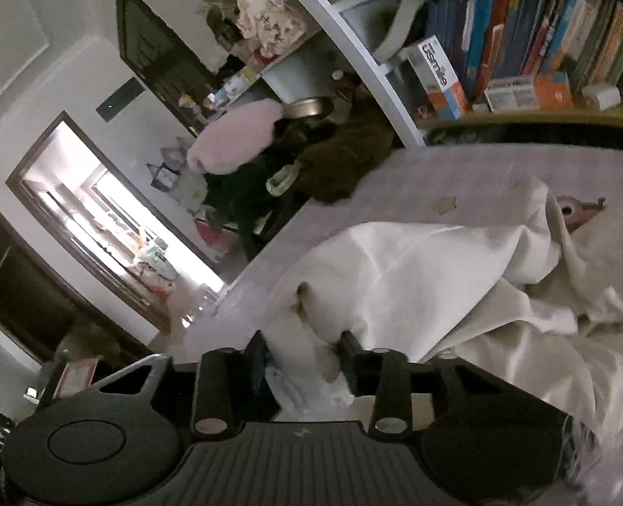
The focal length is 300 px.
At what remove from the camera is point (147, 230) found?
9.405 feet

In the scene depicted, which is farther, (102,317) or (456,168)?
(102,317)

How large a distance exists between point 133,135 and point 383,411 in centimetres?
313.3

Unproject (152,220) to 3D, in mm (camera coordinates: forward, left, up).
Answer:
(2845, 1622, 349)

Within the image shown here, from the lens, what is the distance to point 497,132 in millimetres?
423

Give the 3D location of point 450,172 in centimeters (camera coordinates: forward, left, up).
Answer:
(41.6, -20.8, 12.2)

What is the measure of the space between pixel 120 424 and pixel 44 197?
3.384 m

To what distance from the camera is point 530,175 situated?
303 mm

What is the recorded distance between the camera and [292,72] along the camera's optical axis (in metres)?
0.806

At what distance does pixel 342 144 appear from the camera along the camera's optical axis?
0.546m

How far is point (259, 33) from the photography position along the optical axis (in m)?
0.533

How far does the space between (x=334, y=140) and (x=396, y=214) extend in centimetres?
21.3

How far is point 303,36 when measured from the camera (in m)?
0.532

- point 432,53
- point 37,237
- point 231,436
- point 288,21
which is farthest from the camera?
point 37,237

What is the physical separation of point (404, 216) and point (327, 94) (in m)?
0.594

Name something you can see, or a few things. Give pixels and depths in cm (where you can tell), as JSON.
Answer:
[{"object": "garment", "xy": [434, 278]}, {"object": "pink plush", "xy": [237, 139], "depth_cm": 77.6}, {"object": "white bookshelf", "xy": [369, 58], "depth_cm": 45.2}, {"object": "orange-white box", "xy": [442, 82], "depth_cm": 40.4}]

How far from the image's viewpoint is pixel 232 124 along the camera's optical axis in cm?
78.8

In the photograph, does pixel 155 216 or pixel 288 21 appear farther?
pixel 155 216
